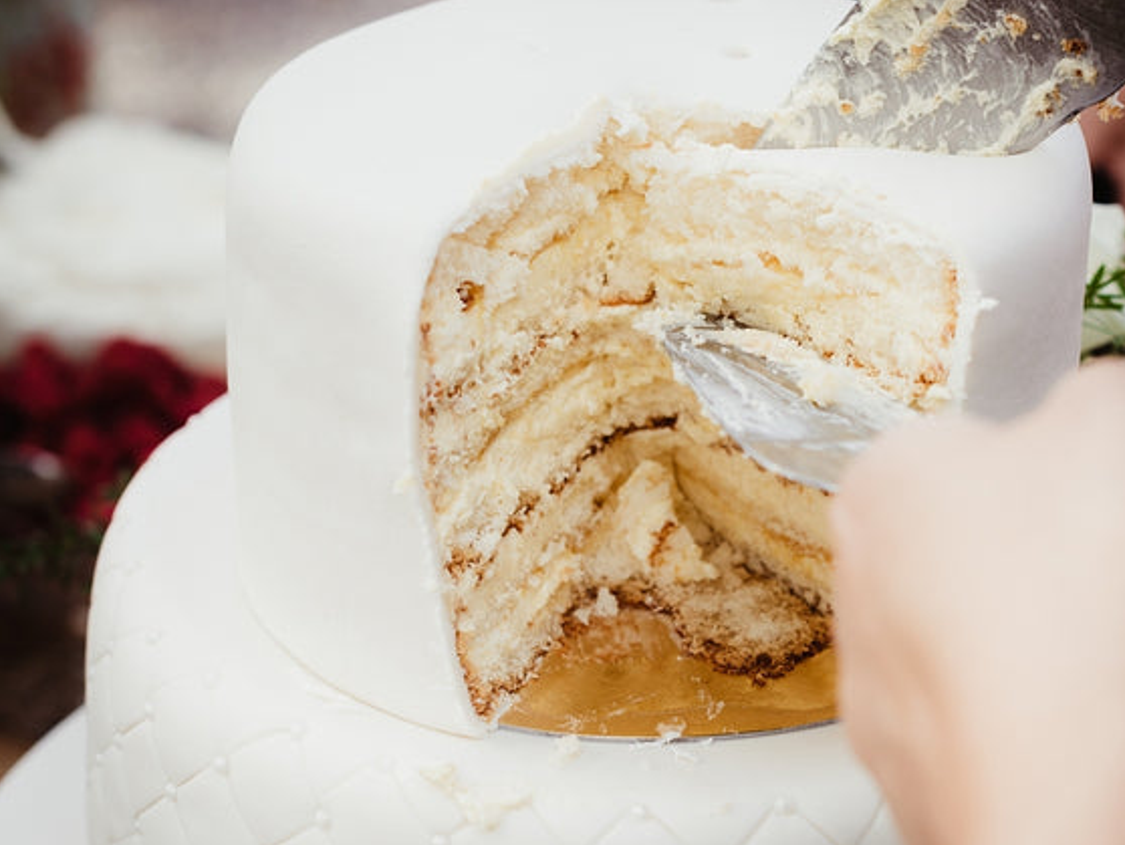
How long is the white fondant cake at <494, 158> in actual size? Reply in plain English.
It's 20.0cm long.
